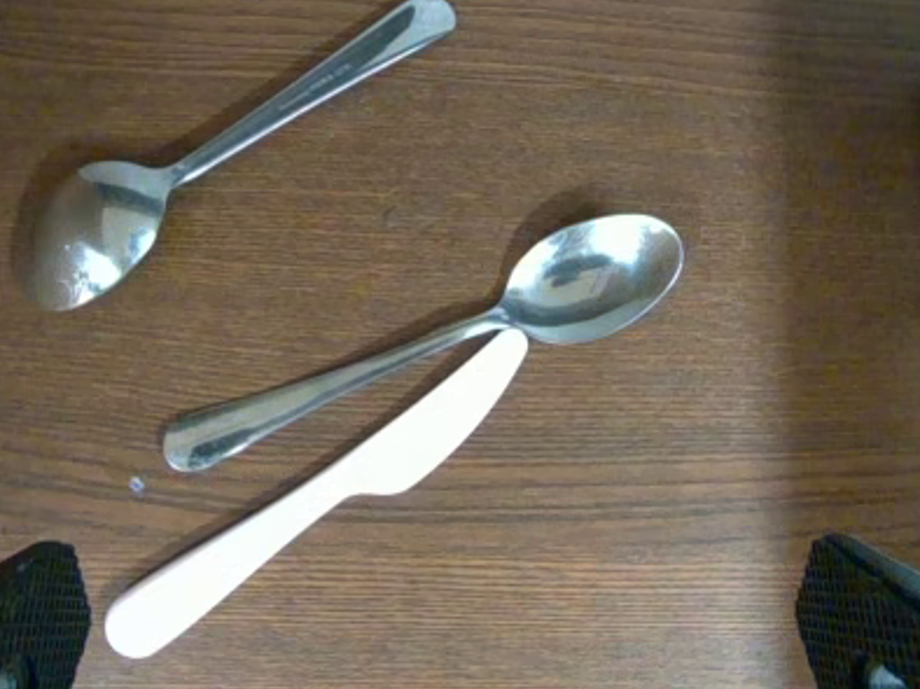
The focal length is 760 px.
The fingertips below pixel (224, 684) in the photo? No.
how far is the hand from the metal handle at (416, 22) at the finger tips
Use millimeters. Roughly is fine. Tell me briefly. Estimated at 240 millimeters.
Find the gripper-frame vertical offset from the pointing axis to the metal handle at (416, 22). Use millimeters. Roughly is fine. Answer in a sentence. The gripper should go 45 millimeters up.
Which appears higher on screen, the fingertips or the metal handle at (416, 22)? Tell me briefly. In the picture, the metal handle at (416, 22) appears higher than the fingertips.
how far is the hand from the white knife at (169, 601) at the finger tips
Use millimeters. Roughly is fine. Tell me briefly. Estimated at 200 millimeters.
